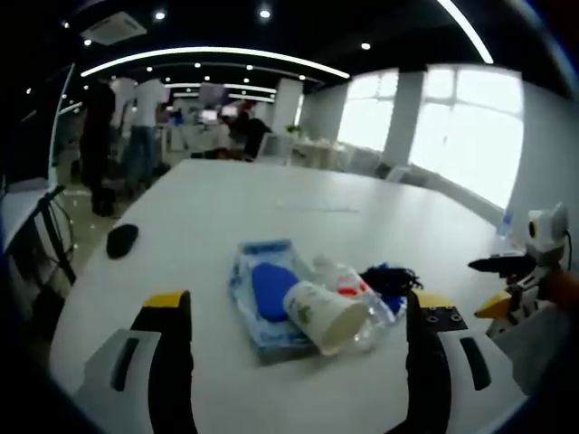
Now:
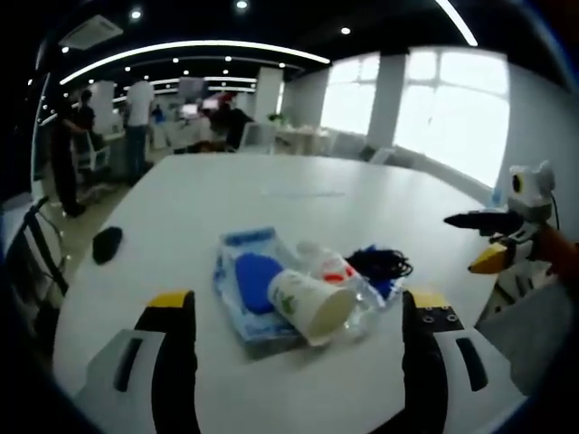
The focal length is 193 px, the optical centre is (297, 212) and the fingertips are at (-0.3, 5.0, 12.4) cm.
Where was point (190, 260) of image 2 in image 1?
[206, 265]
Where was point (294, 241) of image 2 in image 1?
[310, 255]
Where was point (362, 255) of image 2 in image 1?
[375, 272]
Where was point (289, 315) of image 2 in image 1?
[303, 324]
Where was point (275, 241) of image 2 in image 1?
[291, 253]
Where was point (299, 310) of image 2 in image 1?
[314, 320]
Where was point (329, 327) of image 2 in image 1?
[341, 338]
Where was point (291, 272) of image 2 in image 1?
[307, 284]
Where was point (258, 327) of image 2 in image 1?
[272, 335]
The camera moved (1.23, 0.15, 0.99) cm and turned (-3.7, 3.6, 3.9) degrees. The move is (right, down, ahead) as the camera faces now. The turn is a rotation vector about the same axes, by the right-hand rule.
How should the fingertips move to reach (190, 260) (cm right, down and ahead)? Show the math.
Same point in image 1: (206, 265)
Lens distortion: too large to triangulate
Depth ~ 27.8 cm
Right of the camera ~ -17.8 cm
Down from the camera ~ 8.2 cm
From the fingertips = (right, down, depth) - fingertips = (-17.8, 8.2, 27.8) - (-0.3, 5.0, 12.4) = (-17.5, 3.2, 15.4) cm
Would closing now pinch that exact spot? no
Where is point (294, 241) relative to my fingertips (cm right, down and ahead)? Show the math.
Same point in image 1: (310, 255)
Lens distortion: small
With the camera's turn undone = (310, 255) rotated by (3.7, -3.6, -3.9) degrees = (300, 241)
Disparity in x = 300 - 294 = 6 px, too small to triangulate
Depth ~ 37.7 cm
Right of the camera ~ -0.5 cm
Down from the camera ~ 5.9 cm
From the fingertips = (right, down, depth) - fingertips = (-0.5, 5.9, 37.7) - (-0.3, 5.0, 12.4) = (-0.2, 0.9, 25.3) cm
Would closing now pinch that exact spot? no
